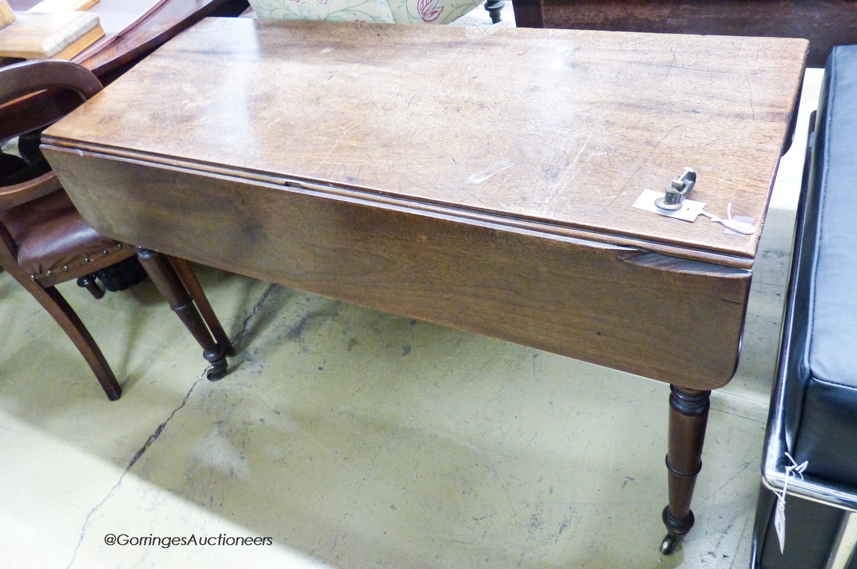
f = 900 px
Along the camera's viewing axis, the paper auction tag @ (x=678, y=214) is 1.38m out.
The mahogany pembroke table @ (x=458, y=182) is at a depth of 1.53m.
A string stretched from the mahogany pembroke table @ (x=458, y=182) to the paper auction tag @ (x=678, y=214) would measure 0.37m.
